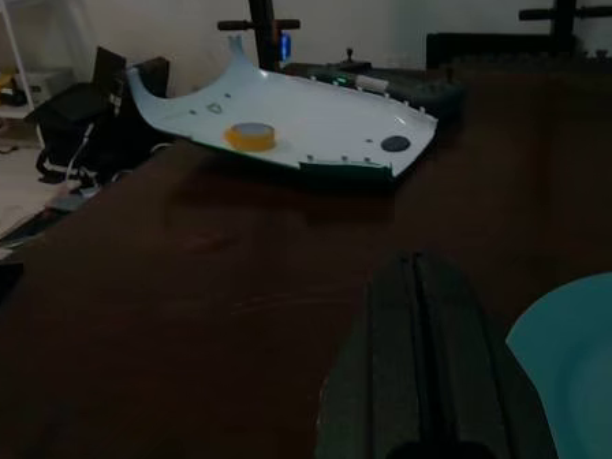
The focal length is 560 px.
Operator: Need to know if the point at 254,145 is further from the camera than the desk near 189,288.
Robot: Yes
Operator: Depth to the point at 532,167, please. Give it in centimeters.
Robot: 48.5 centimeters
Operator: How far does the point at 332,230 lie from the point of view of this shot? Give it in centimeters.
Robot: 42.6 centimeters
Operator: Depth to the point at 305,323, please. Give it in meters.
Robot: 0.341 meters
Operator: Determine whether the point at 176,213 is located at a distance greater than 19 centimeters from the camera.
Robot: Yes
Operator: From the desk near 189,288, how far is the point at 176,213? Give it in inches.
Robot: 4.2 inches
